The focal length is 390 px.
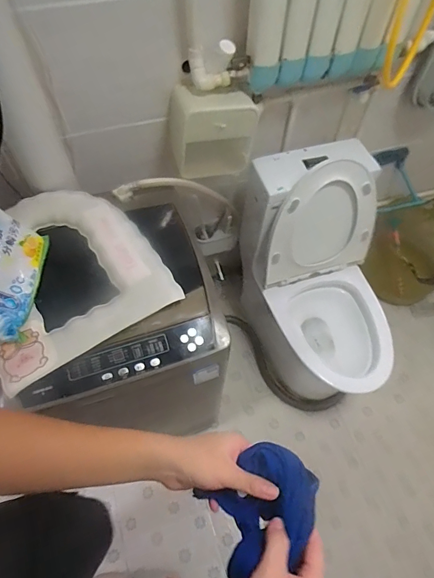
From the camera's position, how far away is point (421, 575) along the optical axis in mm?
1249

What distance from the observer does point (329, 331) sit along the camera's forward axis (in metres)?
1.400

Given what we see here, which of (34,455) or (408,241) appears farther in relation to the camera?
(408,241)

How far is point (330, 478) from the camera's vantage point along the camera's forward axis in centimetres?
139.4

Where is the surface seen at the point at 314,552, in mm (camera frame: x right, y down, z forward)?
(100, 270, 402)

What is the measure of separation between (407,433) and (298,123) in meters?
1.215

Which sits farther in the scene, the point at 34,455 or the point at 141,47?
the point at 141,47

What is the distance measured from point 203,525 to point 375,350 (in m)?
0.811

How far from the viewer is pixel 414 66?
1.128 metres

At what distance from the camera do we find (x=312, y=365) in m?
1.421

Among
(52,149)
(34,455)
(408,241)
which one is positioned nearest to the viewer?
(34,455)

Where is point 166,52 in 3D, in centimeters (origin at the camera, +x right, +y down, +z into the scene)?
(-12.2, -56.6, 92.4)

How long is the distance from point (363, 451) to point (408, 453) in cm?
17.2

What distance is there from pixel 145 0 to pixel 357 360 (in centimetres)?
117.5

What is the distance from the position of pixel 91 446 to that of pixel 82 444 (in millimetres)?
10

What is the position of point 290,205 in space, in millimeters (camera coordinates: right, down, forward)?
(205, -234, 1094)

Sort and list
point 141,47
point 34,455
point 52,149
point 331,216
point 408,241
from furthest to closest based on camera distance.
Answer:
point 408,241 → point 331,216 → point 52,149 → point 141,47 → point 34,455

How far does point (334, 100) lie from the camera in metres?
1.117

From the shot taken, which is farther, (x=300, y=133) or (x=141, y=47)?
(x=300, y=133)

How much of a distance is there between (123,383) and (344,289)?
0.871 metres

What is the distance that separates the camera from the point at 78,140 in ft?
3.311

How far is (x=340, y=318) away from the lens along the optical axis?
1.377 metres

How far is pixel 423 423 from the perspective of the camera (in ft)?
5.001
